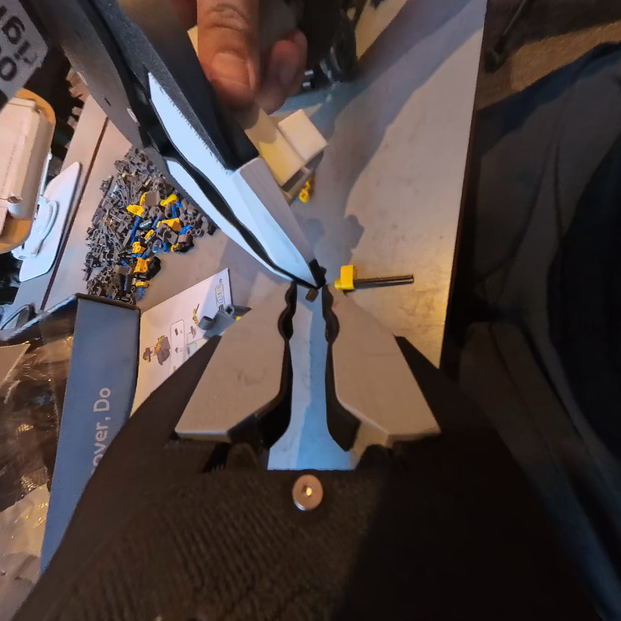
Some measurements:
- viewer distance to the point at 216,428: 0.06 m
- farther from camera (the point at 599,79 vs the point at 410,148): the point at 599,79
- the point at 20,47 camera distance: 0.11 m
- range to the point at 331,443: 0.15 m
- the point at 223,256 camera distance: 0.24 m
